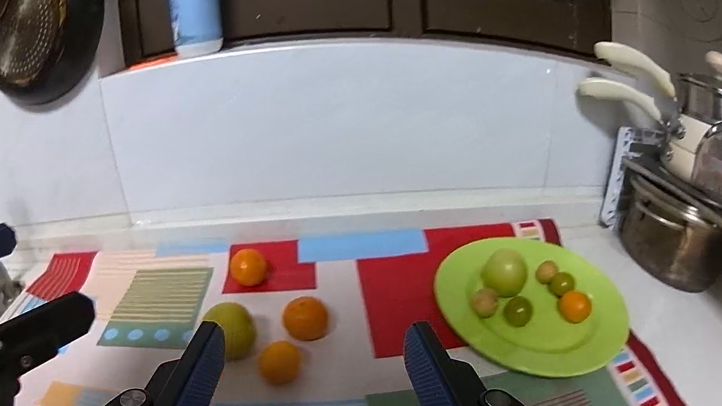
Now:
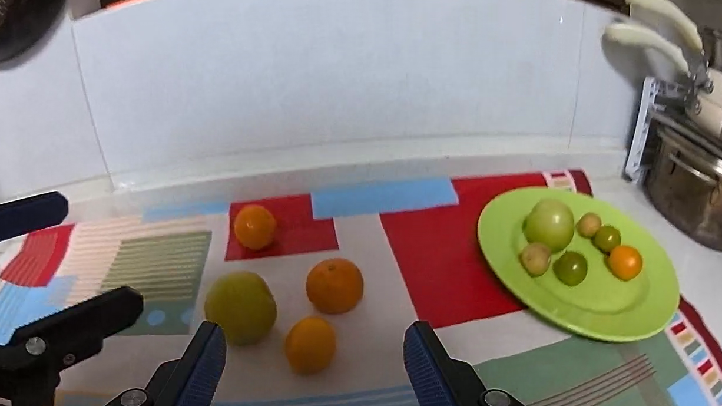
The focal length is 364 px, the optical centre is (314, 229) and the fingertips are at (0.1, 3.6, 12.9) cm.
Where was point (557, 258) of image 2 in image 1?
[506, 302]
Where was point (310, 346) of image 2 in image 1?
[279, 363]
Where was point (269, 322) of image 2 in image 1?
[248, 345]
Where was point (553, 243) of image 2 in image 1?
[504, 288]
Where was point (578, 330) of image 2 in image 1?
[515, 366]
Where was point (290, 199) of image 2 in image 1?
[280, 244]
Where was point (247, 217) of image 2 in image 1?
[242, 258]
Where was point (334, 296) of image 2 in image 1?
[302, 326]
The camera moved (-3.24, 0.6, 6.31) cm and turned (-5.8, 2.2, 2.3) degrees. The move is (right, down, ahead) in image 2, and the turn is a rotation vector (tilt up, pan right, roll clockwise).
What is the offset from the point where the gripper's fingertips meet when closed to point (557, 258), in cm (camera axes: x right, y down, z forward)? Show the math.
Match in image 1: (506, 302)
Lens distortion: too large to triangulate
Estimated depth ≈ 27.8 cm
Right of the camera ≈ 22.2 cm
Down from the camera ≈ 2.7 cm
Offset = (right, down, depth) − fingertips = (22.2, 2.7, 27.8) − (0.1, 3.6, 12.9) = (22.1, -0.9, 14.9) cm
Between the fingers? no
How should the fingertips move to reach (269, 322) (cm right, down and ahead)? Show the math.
Match in image 1: (248, 345)
Lens distortion: small
Without the rotation = (248, 345) rotated by (5.8, -2.2, -2.3) degrees = (239, 309)
Disparity in x = 239 − 269 = -30 px
Pixels from centre = 239 − 314 = -75 px
Depth = (focal length × move right − pixels from centre × move ahead) ÷ disparity = (364 × (-3.24) − (-75) × 6.31) ÷ (-30) = (-1179.36 − (-473.25)) ÷ (-30) = -706.11 ÷ (-30) = 23.5 cm
Right of the camera ≈ -3.0 cm
Down from the camera ≈ 6.2 cm
Offset = (right, down, depth) − fingertips = (-3.0, 6.2, 23.5) − (0.1, 3.6, 12.9) = (-3.1, 2.6, 10.6) cm
Between the fingers? no
